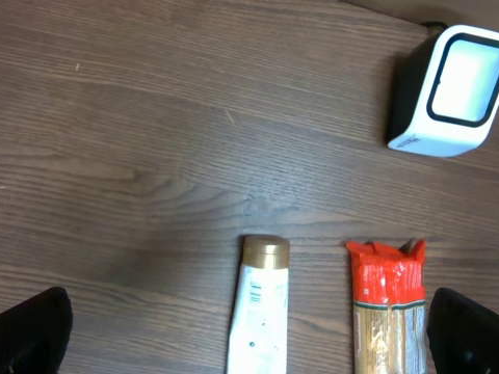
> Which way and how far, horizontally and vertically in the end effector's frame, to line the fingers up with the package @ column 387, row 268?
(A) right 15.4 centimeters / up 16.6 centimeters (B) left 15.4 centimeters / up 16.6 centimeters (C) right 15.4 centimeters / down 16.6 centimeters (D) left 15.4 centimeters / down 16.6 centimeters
C
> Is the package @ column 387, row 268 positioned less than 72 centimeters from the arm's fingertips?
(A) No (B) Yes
B
